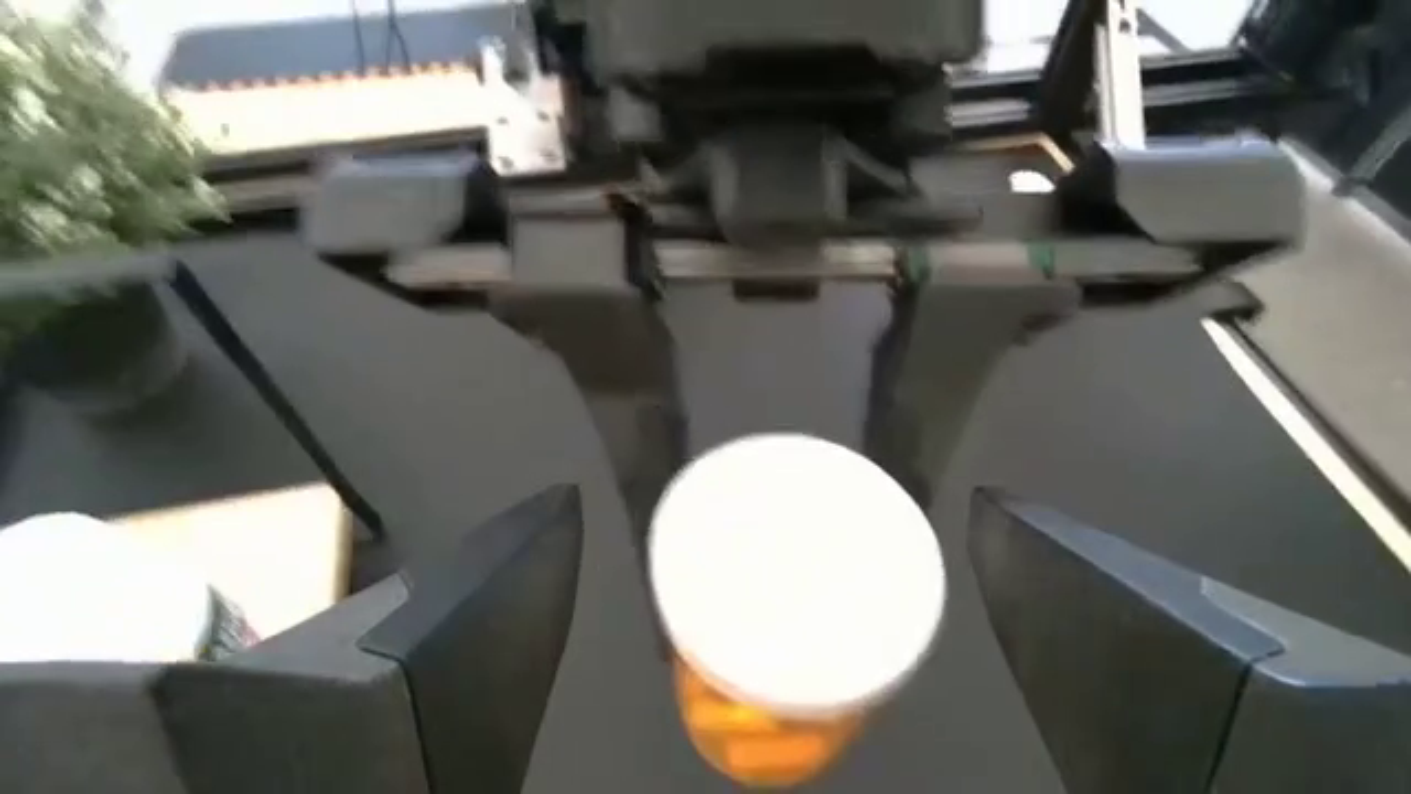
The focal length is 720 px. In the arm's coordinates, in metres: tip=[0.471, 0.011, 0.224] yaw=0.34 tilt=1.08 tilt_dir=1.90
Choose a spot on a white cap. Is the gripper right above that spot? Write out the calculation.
White cap: at (790, 543)
Going straight down, the gripper lands at: (775, 536)
Error right in the image ≈ 0.002 m
Error up in the image ≈ -0.002 m
Image right, in the arm's axes = (cos(yaw), sin(yaw)) = (cos(0.34), sin(0.34)) = (0.943, 0.333)
Image up, in the arm's axes = (-sin(yaw), cos(yaw)) = (-0.333, 0.943)
Move = error right · image right + error up · image up = 0.002 · (0.943, 0.333) + (-0.002) · (-0.333, 0.943) = (0.003, -0.001) m
Target = tip + move = (0.471, 0.011) + (0.003, -0.001) = (0.474, 0.010) m
Length of the move = √(0.003² + (-0.001)²) = 0.003 m
Lined up (within 0.02 m)? 0.003 < 0.02, so yes
